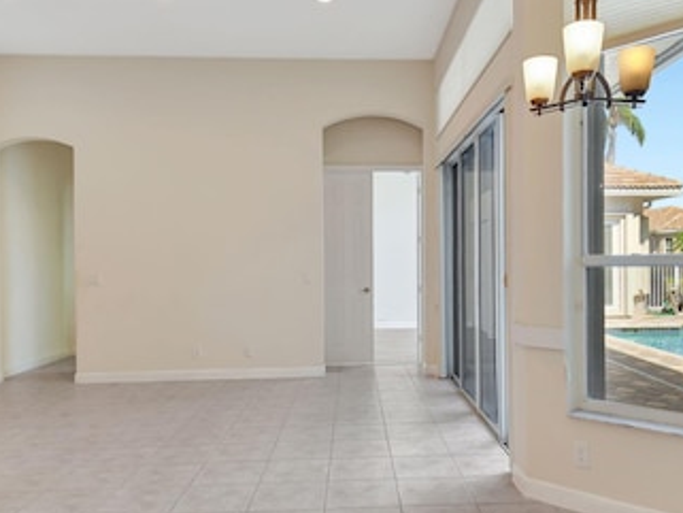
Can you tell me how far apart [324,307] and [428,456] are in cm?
355

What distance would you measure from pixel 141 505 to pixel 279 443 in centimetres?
129

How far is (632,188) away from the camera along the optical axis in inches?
125

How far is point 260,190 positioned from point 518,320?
170 inches

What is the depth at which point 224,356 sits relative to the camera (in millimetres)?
7242

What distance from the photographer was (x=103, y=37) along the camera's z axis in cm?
669

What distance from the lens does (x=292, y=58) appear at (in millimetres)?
7221

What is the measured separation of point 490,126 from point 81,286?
4953 millimetres

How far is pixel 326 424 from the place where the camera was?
204 inches

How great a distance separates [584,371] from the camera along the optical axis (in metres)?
3.27

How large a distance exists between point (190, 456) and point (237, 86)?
4.40m

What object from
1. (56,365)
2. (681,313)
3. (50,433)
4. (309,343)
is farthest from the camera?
(56,365)

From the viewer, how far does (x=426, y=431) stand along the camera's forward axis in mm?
4919

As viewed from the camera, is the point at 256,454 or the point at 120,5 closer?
the point at 256,454

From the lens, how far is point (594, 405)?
3.23 metres

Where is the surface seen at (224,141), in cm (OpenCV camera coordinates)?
(-131, -132, 727)

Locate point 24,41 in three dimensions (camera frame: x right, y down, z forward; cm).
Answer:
(-329, -225, 685)

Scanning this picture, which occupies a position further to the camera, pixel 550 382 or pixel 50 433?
pixel 50 433

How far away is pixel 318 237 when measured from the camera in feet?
23.7

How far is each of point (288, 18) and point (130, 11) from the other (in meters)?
1.46

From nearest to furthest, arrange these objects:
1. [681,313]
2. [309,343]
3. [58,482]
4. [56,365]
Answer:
[681,313]
[58,482]
[309,343]
[56,365]

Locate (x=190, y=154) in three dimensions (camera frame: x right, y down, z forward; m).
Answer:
(-1.69, -1.16, 7.27)

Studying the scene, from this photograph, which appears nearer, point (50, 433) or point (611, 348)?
point (611, 348)
